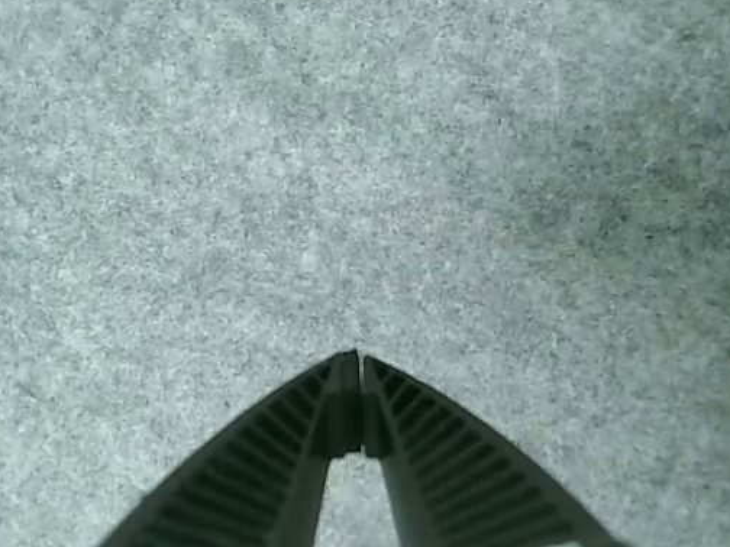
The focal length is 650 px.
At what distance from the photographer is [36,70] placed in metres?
0.233

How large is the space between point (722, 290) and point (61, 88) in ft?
0.762

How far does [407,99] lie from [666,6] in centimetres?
8.6

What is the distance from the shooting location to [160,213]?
0.232 m

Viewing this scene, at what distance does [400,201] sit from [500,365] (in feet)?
0.213

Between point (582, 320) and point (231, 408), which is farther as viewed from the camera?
point (231, 408)

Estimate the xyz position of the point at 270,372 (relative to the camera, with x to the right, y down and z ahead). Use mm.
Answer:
(-33, 35, 233)

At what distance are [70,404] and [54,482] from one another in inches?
1.20

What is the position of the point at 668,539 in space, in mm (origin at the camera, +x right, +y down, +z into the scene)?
(102, 89, 218)

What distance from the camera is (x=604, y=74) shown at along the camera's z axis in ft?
0.673

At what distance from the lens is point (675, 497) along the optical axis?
216 millimetres

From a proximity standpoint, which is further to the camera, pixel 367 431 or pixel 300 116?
pixel 300 116

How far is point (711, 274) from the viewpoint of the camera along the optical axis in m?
0.205

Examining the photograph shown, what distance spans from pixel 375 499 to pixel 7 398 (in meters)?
0.140

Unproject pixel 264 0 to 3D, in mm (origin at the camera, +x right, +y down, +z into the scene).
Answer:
(-33, -91, 219)

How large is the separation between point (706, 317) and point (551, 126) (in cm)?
7.9

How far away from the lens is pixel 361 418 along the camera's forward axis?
0.124 meters

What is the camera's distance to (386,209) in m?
0.220

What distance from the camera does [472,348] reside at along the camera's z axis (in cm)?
22.0

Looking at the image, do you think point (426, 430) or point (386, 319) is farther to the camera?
point (386, 319)

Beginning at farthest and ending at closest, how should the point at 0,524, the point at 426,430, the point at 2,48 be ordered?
the point at 0,524 > the point at 2,48 > the point at 426,430

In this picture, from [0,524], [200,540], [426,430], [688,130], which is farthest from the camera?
[0,524]

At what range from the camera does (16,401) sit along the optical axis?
249mm
